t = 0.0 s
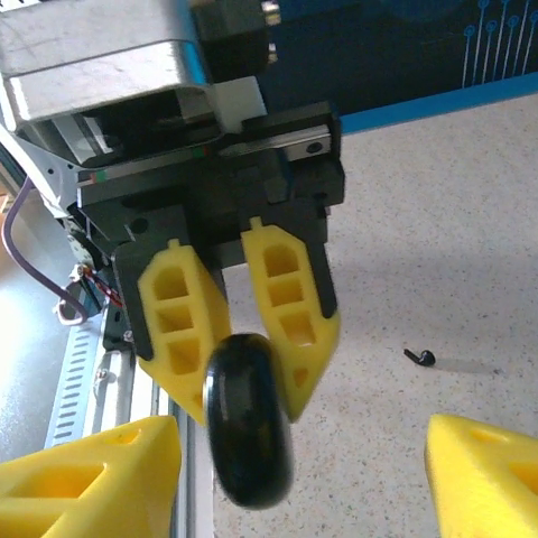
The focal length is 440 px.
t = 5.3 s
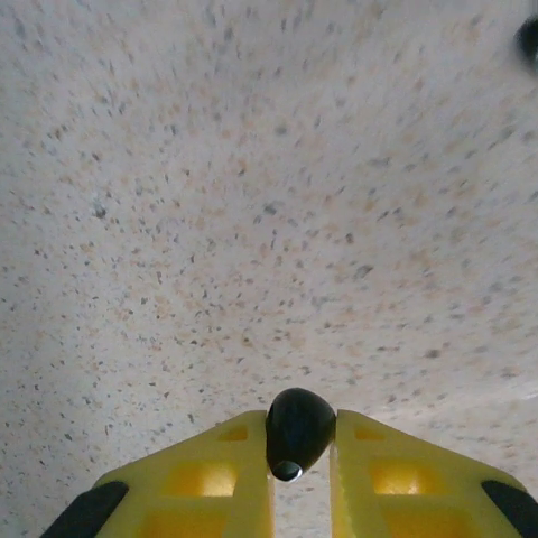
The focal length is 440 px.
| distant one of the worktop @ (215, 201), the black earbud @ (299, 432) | The worktop. |
